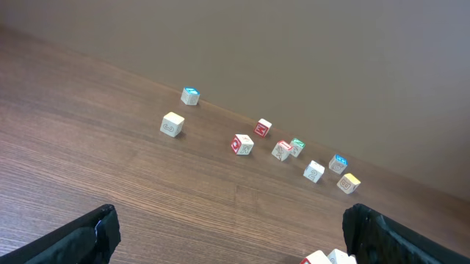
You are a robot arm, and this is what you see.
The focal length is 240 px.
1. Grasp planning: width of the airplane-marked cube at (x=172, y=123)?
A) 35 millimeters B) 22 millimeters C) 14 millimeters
A)
